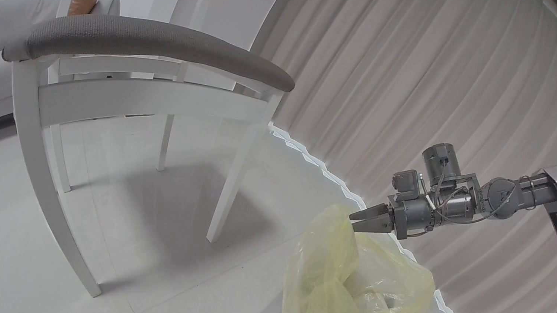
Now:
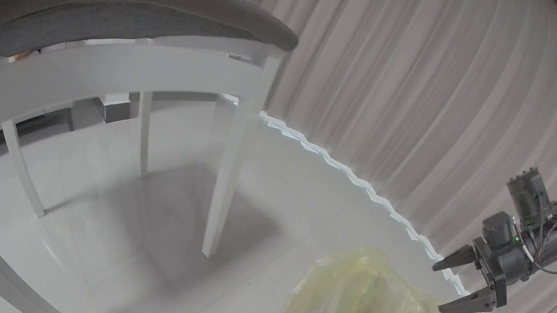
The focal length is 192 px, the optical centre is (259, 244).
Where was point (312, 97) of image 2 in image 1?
[316, 113]
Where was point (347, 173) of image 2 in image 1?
[342, 186]
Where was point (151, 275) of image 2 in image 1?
[163, 250]
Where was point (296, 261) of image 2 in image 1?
[284, 254]
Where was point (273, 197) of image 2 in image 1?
[270, 200]
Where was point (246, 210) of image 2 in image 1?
[246, 208]
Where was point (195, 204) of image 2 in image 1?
[203, 198]
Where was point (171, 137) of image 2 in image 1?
[185, 137]
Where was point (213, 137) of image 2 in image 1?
[222, 141]
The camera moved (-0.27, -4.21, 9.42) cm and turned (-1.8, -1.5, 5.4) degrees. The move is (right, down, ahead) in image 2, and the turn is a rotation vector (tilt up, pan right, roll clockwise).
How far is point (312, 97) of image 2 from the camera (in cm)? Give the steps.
Same point in image 1: (316, 113)
Lens distortion: too large to triangulate
Depth ≈ 117.2 cm
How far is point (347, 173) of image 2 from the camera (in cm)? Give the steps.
Same point in image 1: (342, 186)
Lens distortion: too large to triangulate
Depth ≈ 124.7 cm
